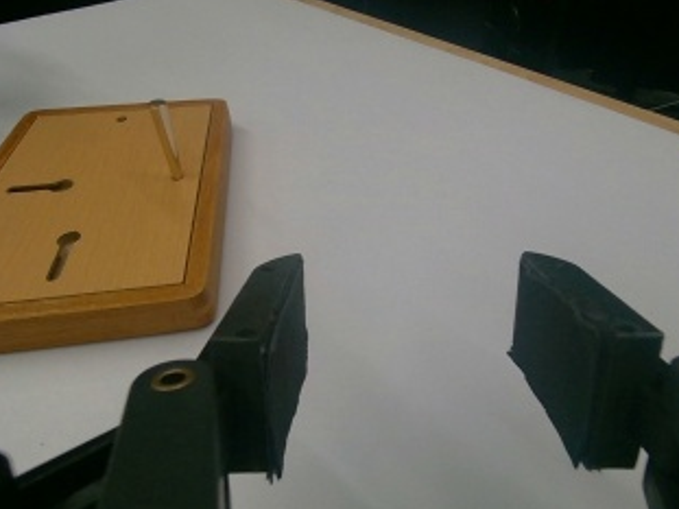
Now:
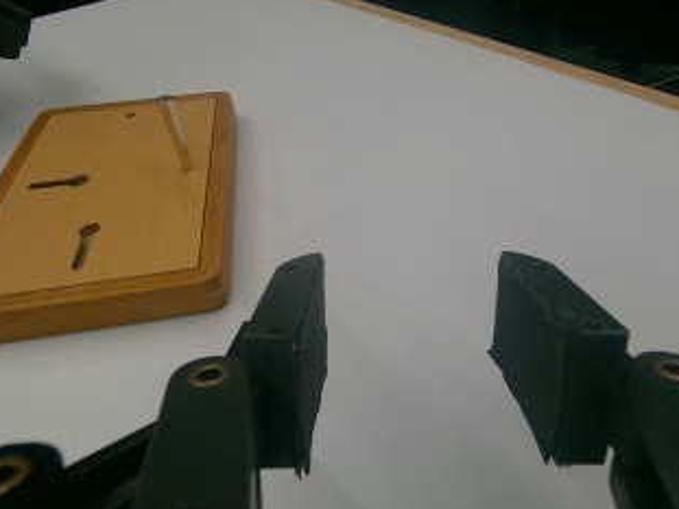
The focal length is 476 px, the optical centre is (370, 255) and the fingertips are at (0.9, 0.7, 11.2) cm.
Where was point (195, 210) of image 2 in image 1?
[183, 221]
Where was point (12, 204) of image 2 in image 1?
out of view
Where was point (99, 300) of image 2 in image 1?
[74, 315]
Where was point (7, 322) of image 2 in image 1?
out of view
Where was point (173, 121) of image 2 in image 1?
[165, 127]
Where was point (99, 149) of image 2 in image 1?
[85, 154]
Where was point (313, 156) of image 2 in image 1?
[309, 167]
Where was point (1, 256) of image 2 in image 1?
out of view
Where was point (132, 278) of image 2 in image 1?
[111, 292]
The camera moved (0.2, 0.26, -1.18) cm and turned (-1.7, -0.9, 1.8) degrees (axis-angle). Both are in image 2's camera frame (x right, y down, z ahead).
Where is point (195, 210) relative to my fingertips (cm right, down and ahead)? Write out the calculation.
Same point in image 1: (183, 221)
Lens distortion: small
Corrected for the turn = (183, 221) rotated by (1.7, 0.9, -1.8) degrees = (190, 213)
Parallax in x = 190 − 195 = -5 px, too small to triangulate
Depth by eye ≈ 22.8 cm
Right of the camera = (x − centre x) × depth ÷ focal length = (195 − 370) × 22.8 ÷ 476 = -8.4 cm
Down from the camera = (y − centre y) × depth ÷ focal length = (210 − 255) × 22.8 ÷ 476 = -2.2 cm
Offset = (right, down, depth) − fingertips = (-8.4, -2.2, 22.8) − (0.9, 0.7, 11.2) = (-9.3, -2.9, 11.6) cm
Would closing now pinch that exact spot? no
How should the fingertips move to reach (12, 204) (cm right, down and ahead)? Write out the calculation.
Same point in image 1: out of view, so can't triangulate
Depth by eye ≈ 23.3 cm
Right of the camera ≈ -17.7 cm
Down from the camera ≈ -2.5 cm
Offset = (right, down, depth) − fingertips = (-17.7, -2.5, 23.3) − (0.9, 0.7, 11.2) = (-18.6, -3.2, 12.1) cm
Would closing now pinch that exact spot? no
